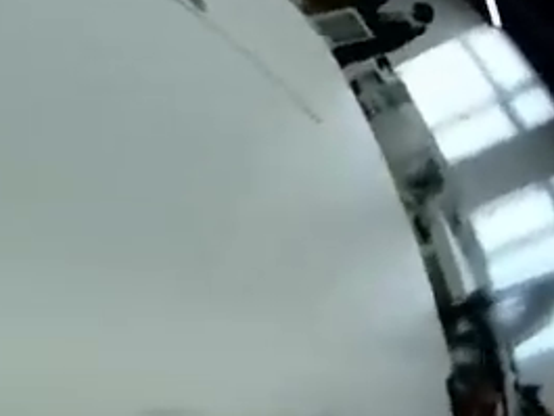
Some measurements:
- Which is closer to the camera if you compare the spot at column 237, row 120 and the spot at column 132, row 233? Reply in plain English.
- Should be the spot at column 132, row 233.
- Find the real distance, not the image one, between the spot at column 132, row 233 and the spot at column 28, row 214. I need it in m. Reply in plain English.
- I get 0.052 m.
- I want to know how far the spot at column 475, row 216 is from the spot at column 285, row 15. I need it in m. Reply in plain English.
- The distance is about 3.834 m.
